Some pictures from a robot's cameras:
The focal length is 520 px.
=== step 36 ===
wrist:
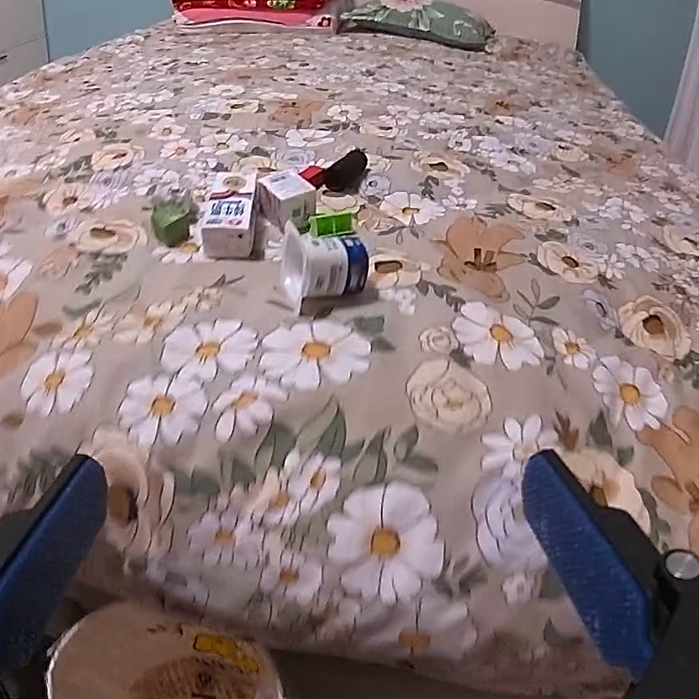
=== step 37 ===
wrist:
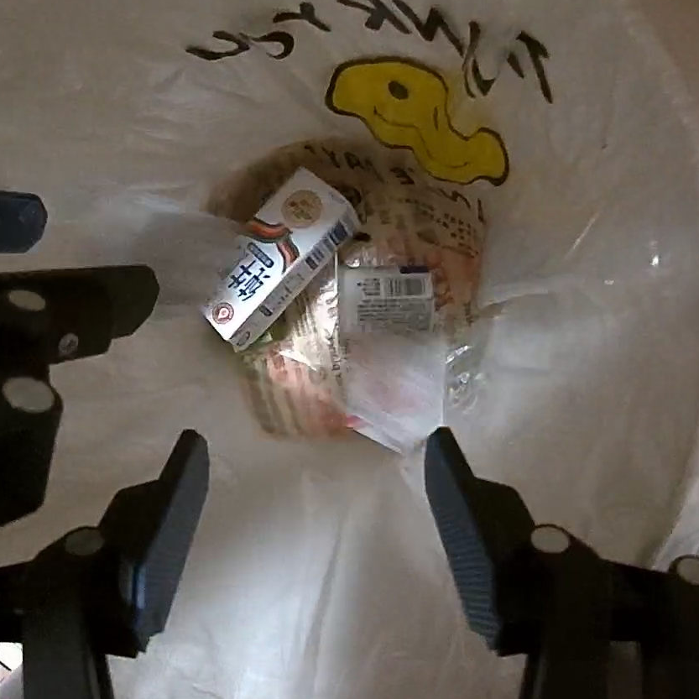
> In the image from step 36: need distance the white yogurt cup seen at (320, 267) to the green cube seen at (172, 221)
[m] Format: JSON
{"estimate_m": 0.195}
